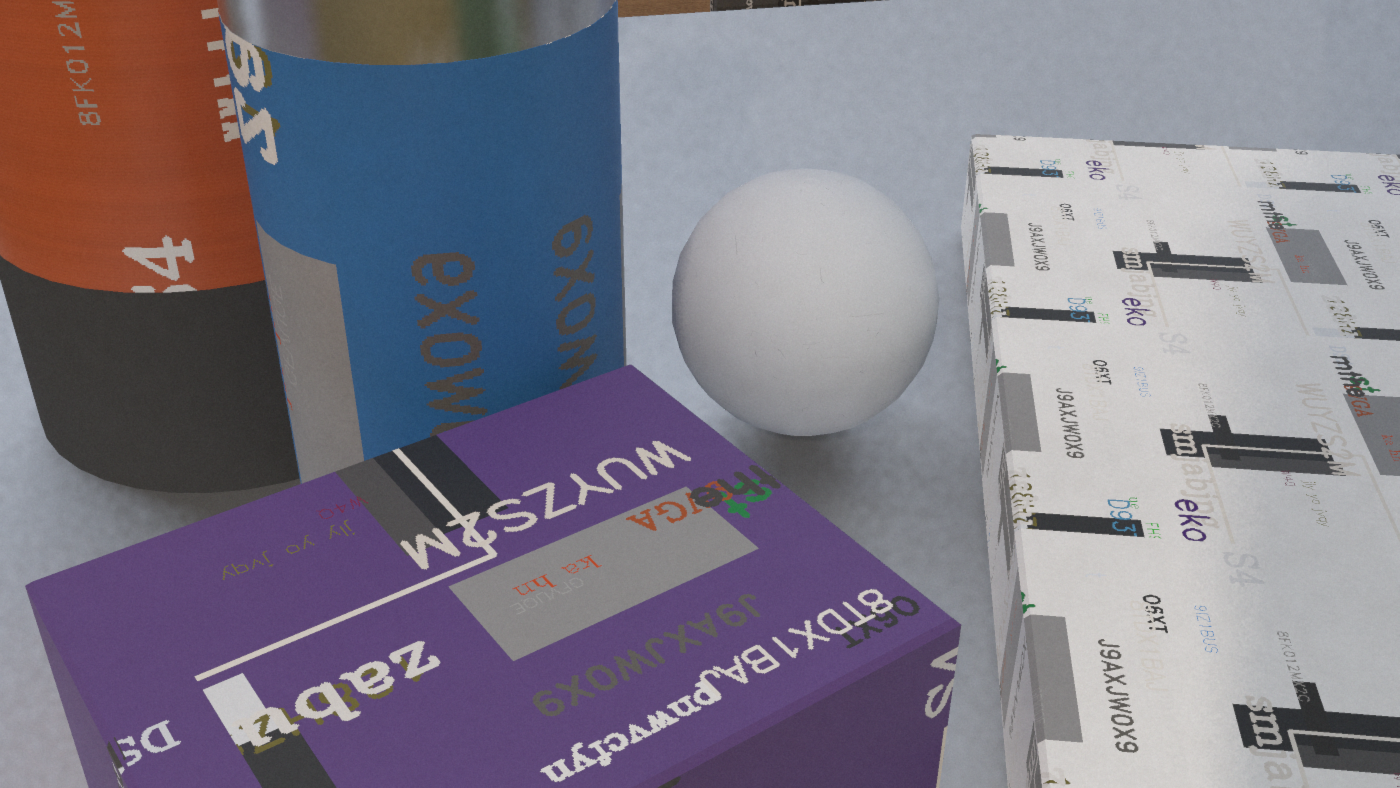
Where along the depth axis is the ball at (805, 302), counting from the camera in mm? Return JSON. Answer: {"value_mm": 244}
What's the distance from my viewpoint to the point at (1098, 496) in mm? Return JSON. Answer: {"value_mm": 220}
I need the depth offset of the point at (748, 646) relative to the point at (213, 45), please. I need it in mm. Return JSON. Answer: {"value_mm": -60}
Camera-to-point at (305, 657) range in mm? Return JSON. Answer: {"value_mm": 157}
